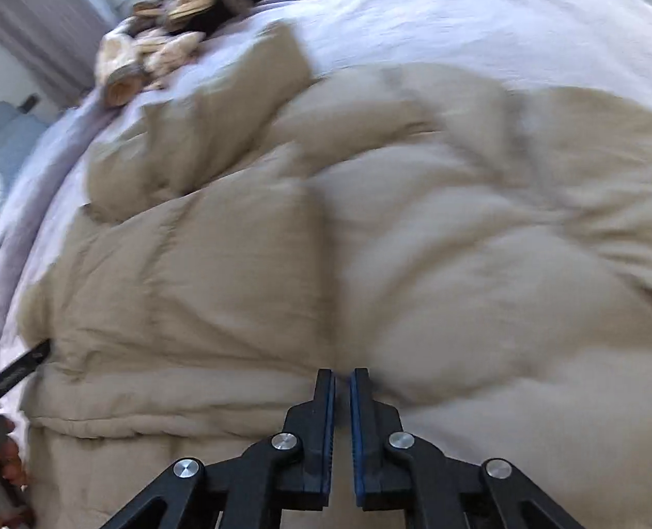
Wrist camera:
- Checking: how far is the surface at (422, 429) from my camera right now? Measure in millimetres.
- Approximately 92mm.
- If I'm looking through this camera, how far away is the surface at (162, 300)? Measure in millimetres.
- Estimated at 153mm.
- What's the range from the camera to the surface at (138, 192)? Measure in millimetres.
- 209mm from the camera.
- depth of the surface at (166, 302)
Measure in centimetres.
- The camera is 15.2cm from the surface at (166, 302).
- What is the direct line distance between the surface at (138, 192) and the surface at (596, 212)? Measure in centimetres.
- It comes to 27.9cm.
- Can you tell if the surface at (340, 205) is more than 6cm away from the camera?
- Yes.
